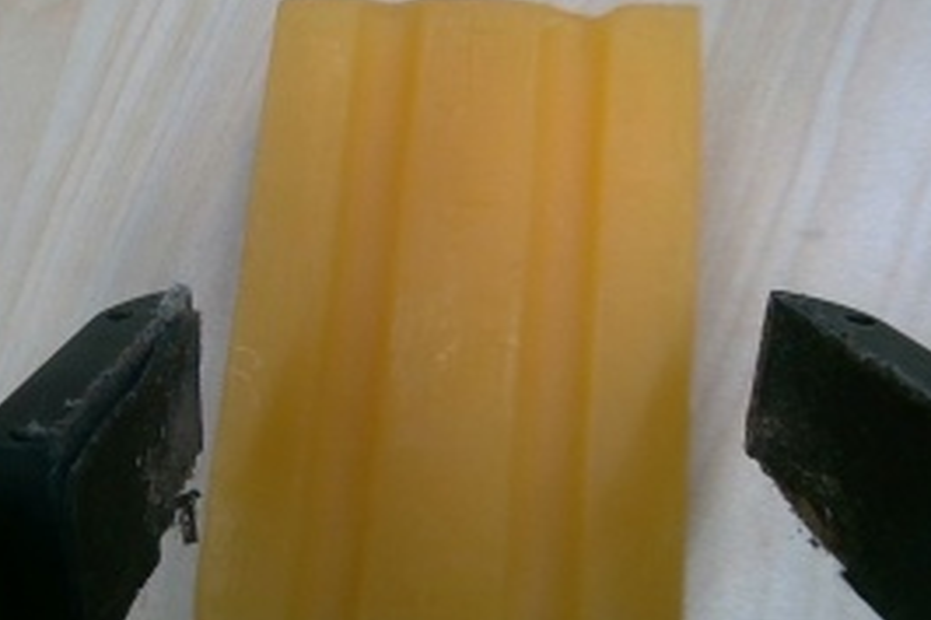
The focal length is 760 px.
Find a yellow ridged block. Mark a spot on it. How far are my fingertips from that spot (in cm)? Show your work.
Where the fingertips would meet: at (474, 338), depth ≈ 11.4 cm
Yellow ridged block: at (463, 341), depth ≈ 11.4 cm
Forward = object depth − fingertip depth = 11.4 − 11.4 = 0.0 cm
Right of the fingertips ≈ -0.2 cm
Down from the fingertips ≈ 0.1 cm
Straight-line distance = √(forward² + right² + down²) = √(0.0² + (-0.2)² + 0.1²) = 0.2 cm
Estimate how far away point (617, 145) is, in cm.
11.7
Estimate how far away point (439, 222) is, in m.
0.118
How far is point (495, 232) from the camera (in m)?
0.117
